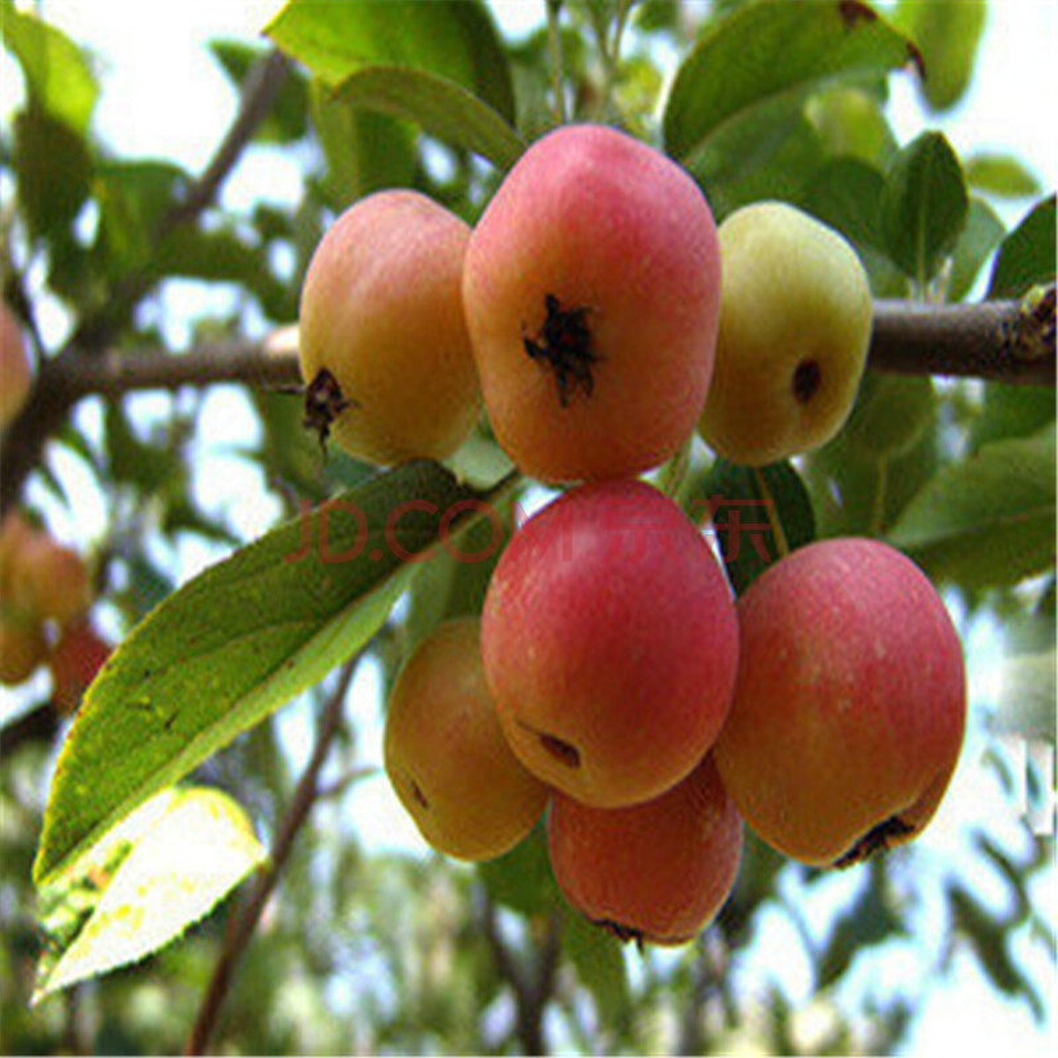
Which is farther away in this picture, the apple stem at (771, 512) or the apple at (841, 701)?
The apple stem.
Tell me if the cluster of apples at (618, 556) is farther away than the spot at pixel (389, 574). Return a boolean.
False
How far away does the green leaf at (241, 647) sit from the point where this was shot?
~218mm.
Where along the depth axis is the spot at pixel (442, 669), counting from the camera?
~228mm.
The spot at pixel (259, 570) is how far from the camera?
~220mm.
